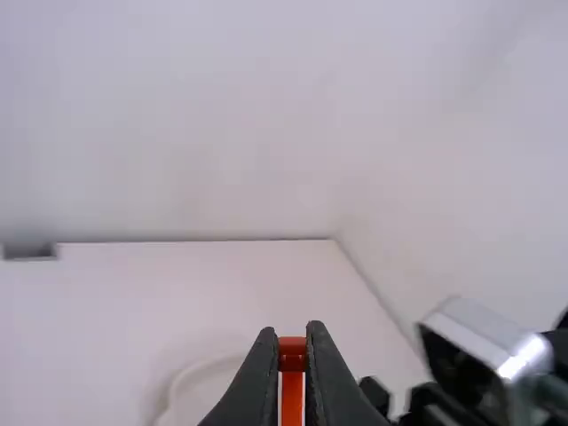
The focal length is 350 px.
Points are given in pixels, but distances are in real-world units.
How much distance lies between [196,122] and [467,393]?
18.61 inches

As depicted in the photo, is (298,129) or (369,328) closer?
(298,129)

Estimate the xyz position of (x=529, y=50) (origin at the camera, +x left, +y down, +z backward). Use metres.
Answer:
(-0.549, -0.384, -0.792)

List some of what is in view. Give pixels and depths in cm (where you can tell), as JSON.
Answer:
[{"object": "shallow white dish", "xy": [191, 384], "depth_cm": 48.0}, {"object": "tie", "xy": [292, 359]}]

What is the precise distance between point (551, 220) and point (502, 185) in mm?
125

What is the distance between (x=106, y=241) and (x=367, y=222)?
0.712m

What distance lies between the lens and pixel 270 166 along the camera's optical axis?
677 millimetres

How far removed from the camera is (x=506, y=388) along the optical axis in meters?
0.124

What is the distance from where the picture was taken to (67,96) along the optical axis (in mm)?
392

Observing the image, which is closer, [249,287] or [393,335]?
[249,287]

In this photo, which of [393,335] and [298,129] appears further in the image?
[393,335]

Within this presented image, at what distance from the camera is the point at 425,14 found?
0.586 metres

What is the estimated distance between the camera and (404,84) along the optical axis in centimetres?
70.5

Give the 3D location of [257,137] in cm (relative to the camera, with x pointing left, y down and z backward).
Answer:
(5.9, -13.7, -59.9)

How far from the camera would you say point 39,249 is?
0.494 m

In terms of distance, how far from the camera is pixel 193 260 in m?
0.664

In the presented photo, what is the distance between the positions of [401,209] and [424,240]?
0.353 feet

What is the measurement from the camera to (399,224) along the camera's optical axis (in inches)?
38.73
